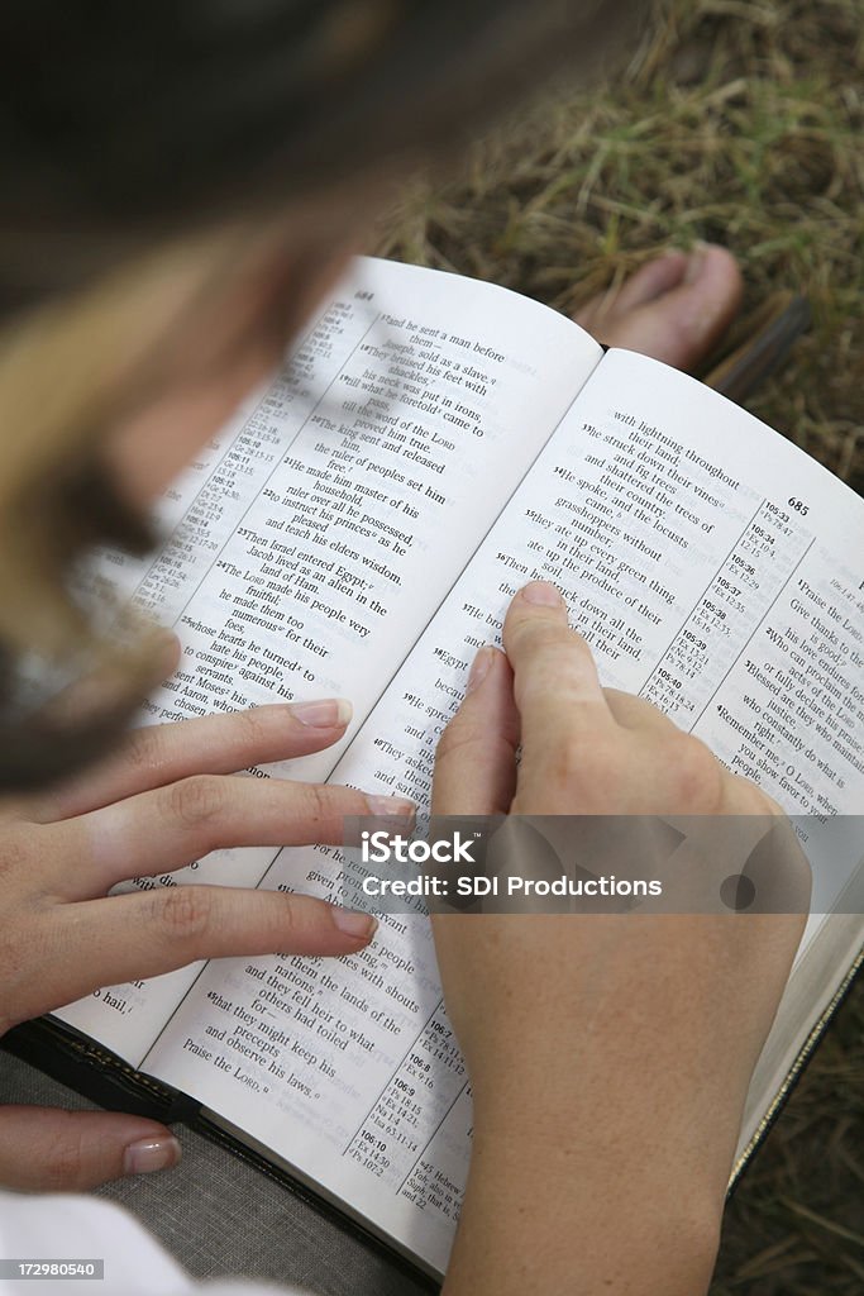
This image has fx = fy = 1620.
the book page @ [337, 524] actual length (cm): 20.0
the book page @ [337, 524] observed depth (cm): 38.2
